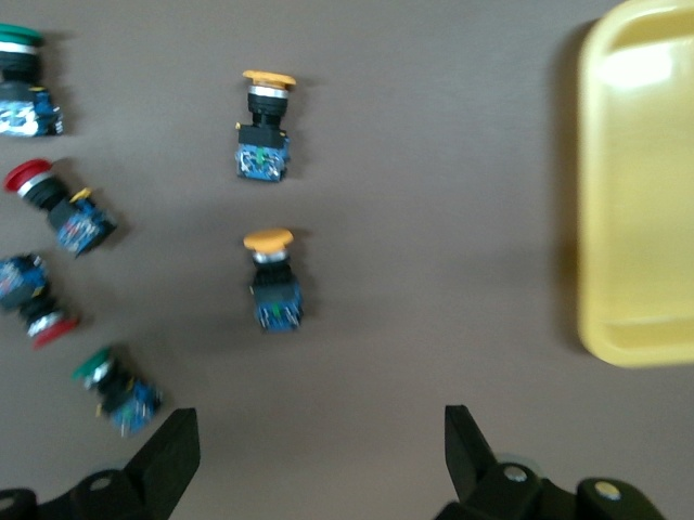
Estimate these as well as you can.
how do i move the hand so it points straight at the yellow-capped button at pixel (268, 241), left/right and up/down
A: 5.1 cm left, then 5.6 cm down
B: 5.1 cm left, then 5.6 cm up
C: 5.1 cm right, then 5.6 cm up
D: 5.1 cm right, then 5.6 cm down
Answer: B
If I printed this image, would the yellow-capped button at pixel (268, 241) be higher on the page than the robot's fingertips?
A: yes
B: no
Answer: A
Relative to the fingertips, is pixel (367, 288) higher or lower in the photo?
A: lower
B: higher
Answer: B
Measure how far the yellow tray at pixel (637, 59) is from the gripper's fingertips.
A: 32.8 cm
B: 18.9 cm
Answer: A
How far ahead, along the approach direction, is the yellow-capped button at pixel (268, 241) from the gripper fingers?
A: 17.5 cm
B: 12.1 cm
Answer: A
